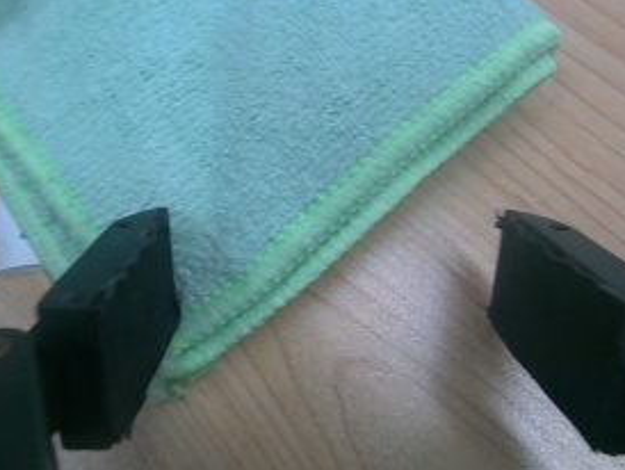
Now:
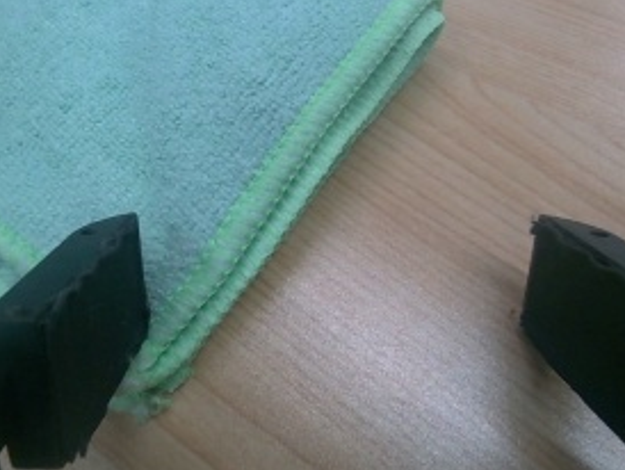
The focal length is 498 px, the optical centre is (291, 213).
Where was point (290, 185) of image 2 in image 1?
moved
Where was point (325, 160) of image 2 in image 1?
moved
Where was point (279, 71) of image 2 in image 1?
moved
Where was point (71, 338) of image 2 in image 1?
on the gripper
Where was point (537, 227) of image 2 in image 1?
on the gripper
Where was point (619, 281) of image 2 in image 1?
on the gripper
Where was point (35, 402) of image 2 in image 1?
on the gripper
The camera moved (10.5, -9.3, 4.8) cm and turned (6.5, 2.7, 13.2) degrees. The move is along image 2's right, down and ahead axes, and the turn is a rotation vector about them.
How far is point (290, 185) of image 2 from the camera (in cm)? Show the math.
Match in image 1: it moved, so can't triangulate
Depth ≈ 9.6 cm
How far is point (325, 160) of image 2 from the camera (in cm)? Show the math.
Match in image 1: it moved, so can't triangulate
Depth ≈ 9.8 cm
